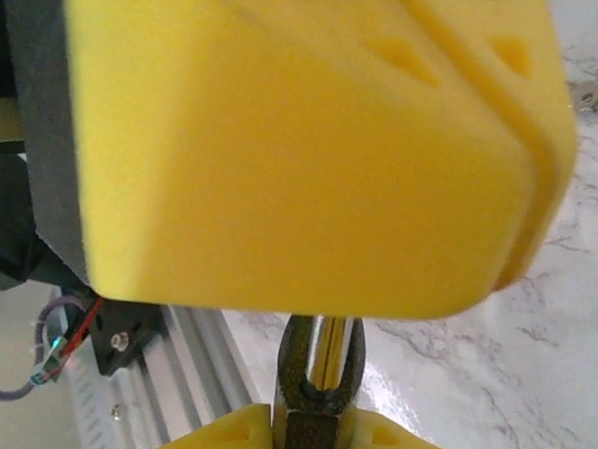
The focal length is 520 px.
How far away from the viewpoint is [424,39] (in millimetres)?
41

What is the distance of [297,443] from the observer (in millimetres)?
77

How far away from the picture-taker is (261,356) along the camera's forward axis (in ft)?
0.98

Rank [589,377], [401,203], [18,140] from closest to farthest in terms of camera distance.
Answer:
1. [401,203]
2. [18,140]
3. [589,377]

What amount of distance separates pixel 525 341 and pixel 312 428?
166 millimetres

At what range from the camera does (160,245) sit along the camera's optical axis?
44 millimetres

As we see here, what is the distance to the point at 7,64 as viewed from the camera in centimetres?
8.7

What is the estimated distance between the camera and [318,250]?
0.04 metres

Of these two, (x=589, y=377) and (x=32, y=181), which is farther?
(x=589, y=377)

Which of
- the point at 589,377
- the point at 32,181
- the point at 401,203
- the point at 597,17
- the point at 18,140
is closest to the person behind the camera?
the point at 401,203

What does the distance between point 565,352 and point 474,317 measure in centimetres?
4.0

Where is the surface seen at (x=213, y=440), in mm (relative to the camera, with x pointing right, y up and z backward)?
(-13, -33, -78)

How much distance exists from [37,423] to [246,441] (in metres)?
0.44

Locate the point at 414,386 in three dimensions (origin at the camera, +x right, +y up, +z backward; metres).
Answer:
(0.053, -0.075, -0.236)

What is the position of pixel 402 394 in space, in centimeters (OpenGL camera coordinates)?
(4.8, -8.0, -23.8)

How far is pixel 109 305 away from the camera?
1.296ft

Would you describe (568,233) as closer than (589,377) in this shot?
No

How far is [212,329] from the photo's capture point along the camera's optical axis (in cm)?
33.3

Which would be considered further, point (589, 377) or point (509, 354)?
point (509, 354)

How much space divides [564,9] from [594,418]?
0.18m

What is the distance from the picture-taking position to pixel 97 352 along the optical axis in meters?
0.39

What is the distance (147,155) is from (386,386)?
0.746 ft

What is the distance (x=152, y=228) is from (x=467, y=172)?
1.00 inches
